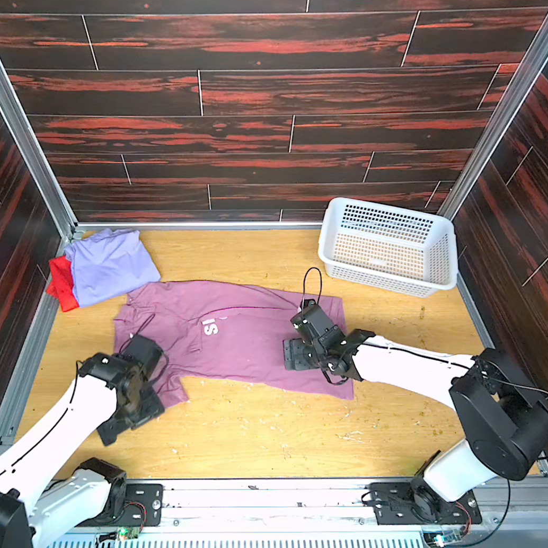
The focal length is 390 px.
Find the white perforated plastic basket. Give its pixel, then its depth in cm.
(397, 249), 115.9 cm
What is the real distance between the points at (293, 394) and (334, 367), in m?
0.270
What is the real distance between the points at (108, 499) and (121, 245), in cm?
62.2
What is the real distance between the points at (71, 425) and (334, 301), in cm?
72.7
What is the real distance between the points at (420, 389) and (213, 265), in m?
0.707
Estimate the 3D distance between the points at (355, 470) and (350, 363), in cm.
31.2
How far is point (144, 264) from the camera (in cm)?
107.7
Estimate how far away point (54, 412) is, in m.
0.509
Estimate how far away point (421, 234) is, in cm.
114.2
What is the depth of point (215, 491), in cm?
78.5
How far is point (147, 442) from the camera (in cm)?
83.5
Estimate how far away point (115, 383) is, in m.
0.564
